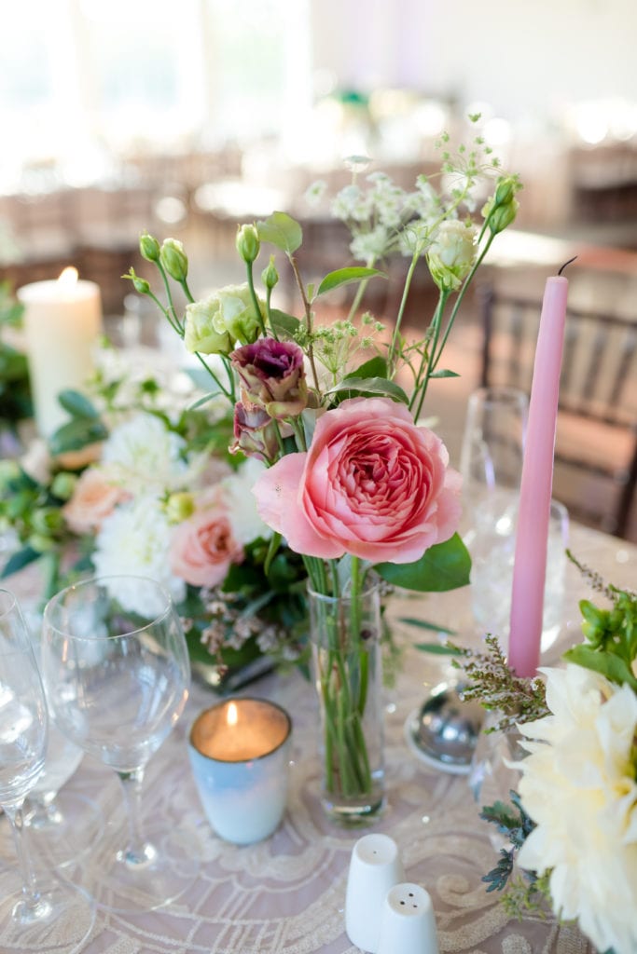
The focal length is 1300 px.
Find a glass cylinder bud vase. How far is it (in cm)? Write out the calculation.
Location: (349, 703)
Opposite edges: (345, 596), (354, 824)
Span in pixels = sqrt((354 - 345)**2 + (824 - 596)**2) = 228 px
True span ~ 14.7 cm
Depth = focal length * true span / span in pixels = 1300 * 14.7 / 228 = 83.8 cm
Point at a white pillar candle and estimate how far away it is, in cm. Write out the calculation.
Location: (58, 341)
Opposite edges: (47, 436), (68, 268)
Span in pixels = sqrt((68 - 47)**2 + (436 - 268)**2) = 169 px
True span ~ 16.3 cm
Depth = focal length * true span / span in pixels = 1300 * 16.3 / 169 = 125.4 cm
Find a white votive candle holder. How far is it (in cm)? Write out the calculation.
Location: (242, 767)
Opposite edges: (240, 699), (243, 843)
Span in pixels = sqrt((243 - 240)**2 + (843 - 699)**2) = 144 px
True span ~ 9.6 cm
Depth = focal length * true span / span in pixels = 1300 * 9.6 / 144 = 86.7 cm
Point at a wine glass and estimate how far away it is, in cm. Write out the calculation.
Location: (119, 716)
Opposite edges: (105, 577), (143, 908)
Span in pixels = sqrt((143 - 105)**2 + (908 - 577)**2) = 333 px
True span ~ 21.2 cm
Depth = focal length * true span / span in pixels = 1300 * 21.2 / 333 = 82.8 cm
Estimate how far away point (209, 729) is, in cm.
88.0
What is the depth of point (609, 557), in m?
1.150
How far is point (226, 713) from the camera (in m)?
0.888
